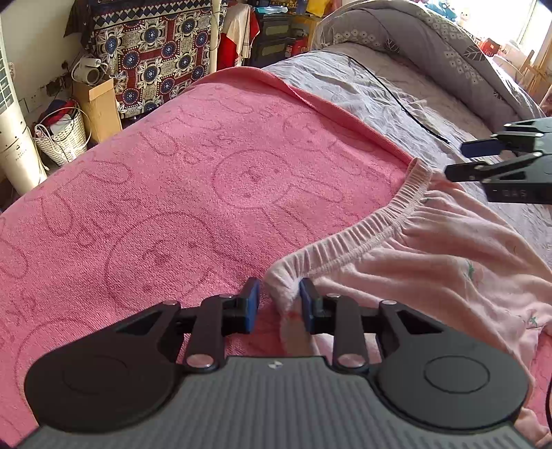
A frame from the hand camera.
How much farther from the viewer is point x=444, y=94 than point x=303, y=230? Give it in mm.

378 millimetres.

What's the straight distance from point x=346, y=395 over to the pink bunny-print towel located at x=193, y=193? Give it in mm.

162 millimetres.

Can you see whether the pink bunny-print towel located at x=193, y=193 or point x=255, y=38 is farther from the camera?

Point x=255, y=38.

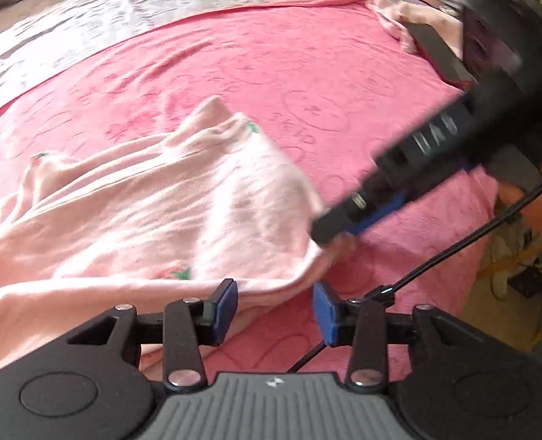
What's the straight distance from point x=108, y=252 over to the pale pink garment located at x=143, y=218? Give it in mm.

32 millimetres.

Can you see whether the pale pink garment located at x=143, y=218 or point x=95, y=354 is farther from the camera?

The pale pink garment located at x=143, y=218.

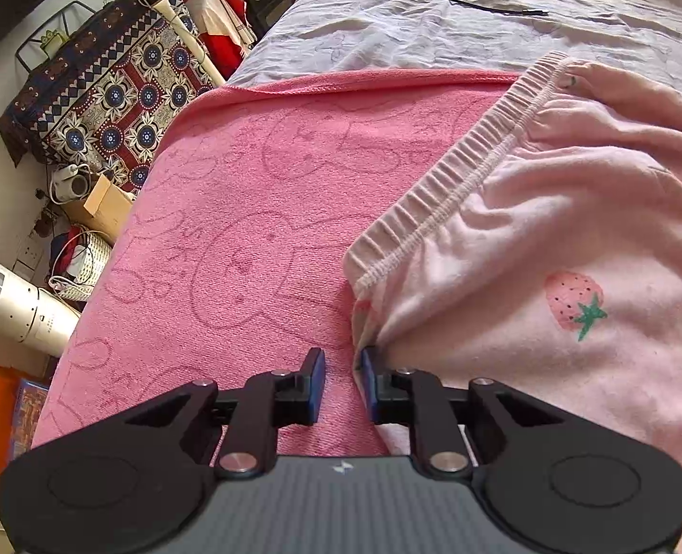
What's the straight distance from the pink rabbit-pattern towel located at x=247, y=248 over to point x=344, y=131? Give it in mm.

102 millimetres.

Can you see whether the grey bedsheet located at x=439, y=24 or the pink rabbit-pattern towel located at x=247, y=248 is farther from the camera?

The grey bedsheet.

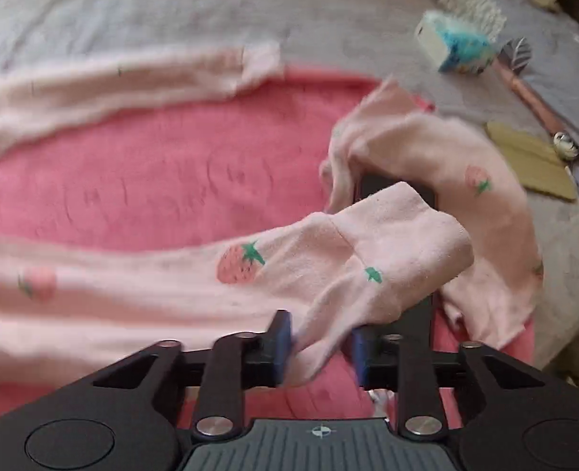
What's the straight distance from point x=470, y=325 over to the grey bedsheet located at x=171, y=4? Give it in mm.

571 millimetres.

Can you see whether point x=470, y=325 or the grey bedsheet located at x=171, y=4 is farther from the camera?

The grey bedsheet located at x=171, y=4.

